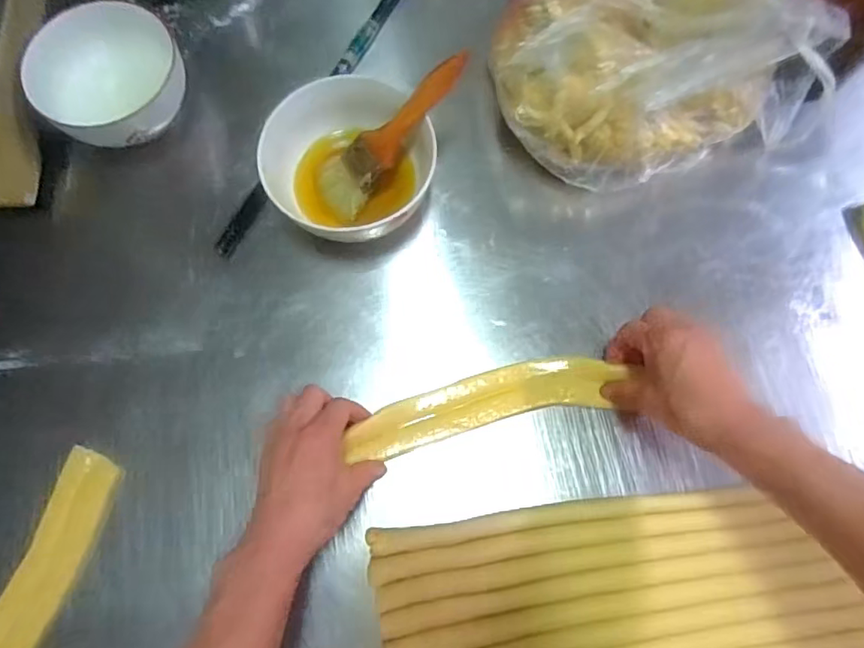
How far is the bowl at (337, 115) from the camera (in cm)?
51.7
